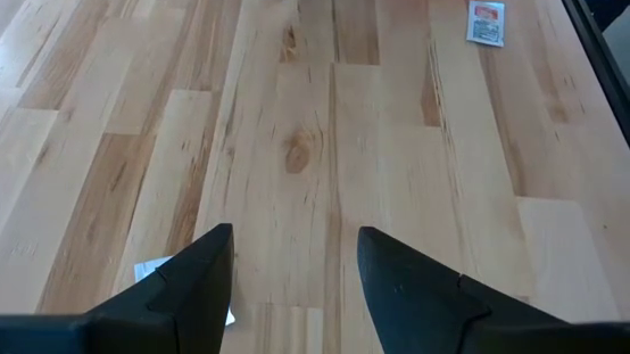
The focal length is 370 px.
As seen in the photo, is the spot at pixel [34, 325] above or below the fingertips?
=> below
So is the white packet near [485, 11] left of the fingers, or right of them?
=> right
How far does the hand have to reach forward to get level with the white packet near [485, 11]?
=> 0.296 m
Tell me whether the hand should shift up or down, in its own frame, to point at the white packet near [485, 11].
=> up
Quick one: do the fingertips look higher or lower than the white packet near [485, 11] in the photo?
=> lower
